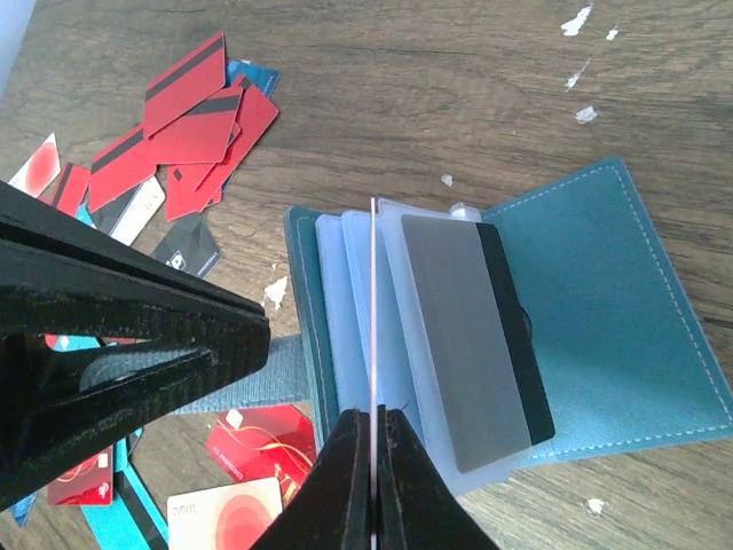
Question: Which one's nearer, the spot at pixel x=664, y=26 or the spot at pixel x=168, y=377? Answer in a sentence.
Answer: That would be the spot at pixel x=168, y=377.

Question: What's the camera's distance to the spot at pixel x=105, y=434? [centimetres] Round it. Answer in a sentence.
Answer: That's 11 cm.

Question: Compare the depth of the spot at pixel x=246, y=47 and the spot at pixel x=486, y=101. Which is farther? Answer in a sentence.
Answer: The spot at pixel x=246, y=47, it's more distant.

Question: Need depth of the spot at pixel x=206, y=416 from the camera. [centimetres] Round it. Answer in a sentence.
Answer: The spot at pixel x=206, y=416 sits about 26 cm away.

